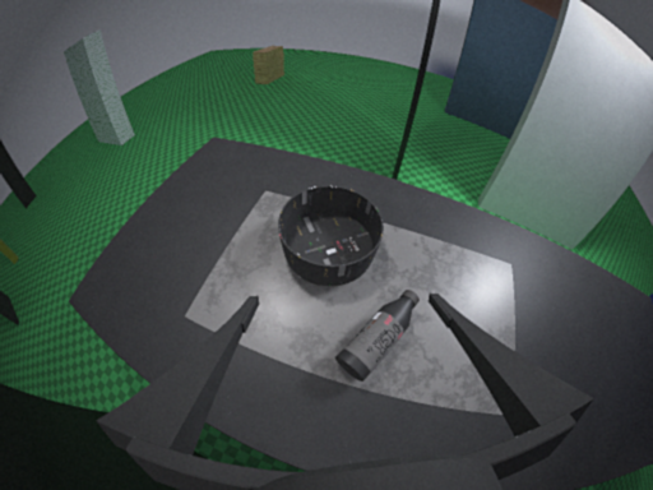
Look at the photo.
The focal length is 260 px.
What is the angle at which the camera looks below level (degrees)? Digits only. 54
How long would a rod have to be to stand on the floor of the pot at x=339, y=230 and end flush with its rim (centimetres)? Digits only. 7
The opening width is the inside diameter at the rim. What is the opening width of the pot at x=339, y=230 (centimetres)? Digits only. 17
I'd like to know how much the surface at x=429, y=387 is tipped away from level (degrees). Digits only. 0
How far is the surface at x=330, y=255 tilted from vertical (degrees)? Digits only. 90
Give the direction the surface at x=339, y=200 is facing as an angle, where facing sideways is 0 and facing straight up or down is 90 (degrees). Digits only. 2
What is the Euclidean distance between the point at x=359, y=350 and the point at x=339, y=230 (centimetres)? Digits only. 25
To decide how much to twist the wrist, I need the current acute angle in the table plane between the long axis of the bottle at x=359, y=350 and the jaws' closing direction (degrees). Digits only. 46
